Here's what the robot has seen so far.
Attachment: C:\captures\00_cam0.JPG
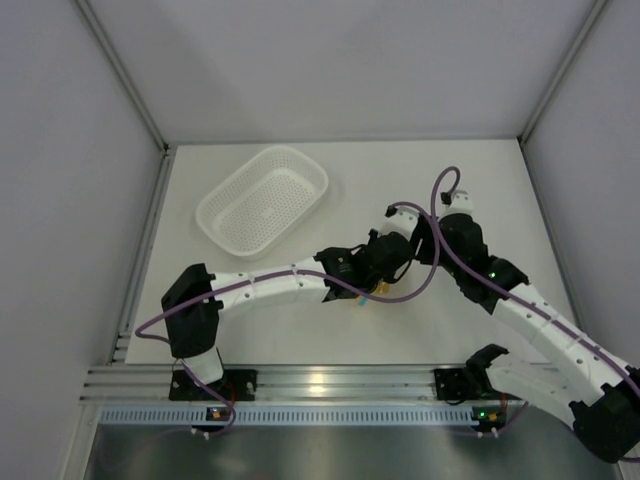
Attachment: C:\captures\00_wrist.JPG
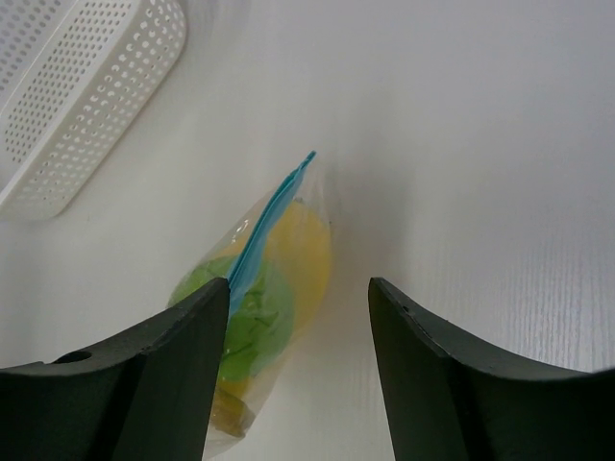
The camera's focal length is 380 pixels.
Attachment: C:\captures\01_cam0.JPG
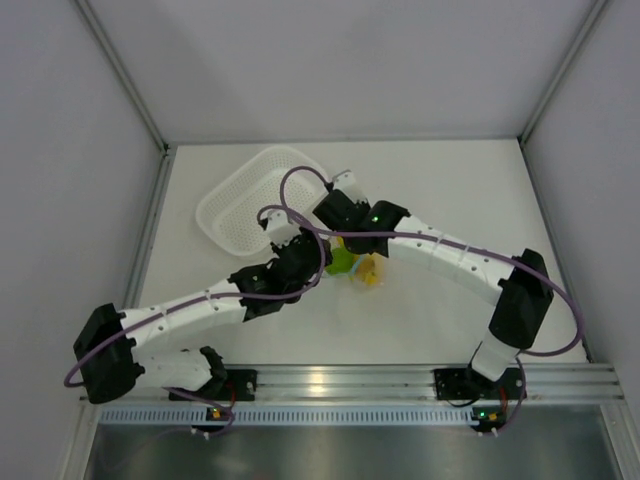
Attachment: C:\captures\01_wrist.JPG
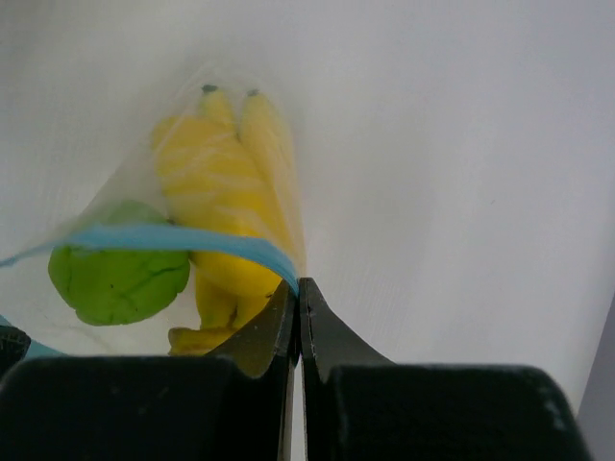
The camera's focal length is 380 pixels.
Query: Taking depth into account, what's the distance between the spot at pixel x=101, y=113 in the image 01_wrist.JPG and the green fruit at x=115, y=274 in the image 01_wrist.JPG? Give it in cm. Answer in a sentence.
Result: My estimate is 13.5 cm.
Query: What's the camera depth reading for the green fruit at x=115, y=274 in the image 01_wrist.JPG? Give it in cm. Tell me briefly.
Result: Roughly 19.1 cm.
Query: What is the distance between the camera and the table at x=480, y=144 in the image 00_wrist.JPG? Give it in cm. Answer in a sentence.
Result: It's about 28.3 cm away.
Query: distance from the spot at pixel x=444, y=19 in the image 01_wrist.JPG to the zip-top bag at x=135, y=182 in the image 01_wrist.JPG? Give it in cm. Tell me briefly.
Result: Looks like 31.1 cm.
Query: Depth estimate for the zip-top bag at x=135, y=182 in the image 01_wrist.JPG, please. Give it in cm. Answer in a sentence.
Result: That's 27.0 cm.
